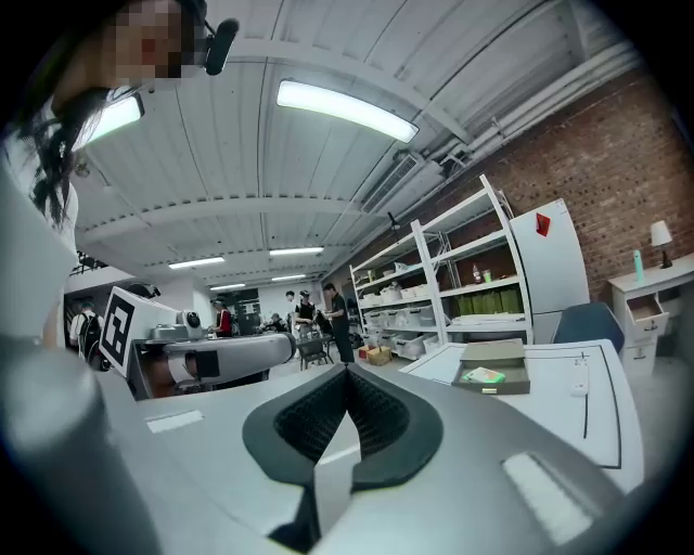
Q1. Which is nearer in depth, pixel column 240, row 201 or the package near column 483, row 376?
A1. package near column 483, row 376

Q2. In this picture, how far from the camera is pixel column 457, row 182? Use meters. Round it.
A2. 1.9

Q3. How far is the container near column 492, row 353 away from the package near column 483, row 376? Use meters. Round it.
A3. 0.1

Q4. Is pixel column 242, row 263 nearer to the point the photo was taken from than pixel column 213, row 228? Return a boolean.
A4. false

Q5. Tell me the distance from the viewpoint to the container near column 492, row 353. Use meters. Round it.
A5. 0.5

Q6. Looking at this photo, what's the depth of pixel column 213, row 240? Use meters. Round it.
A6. 2.7

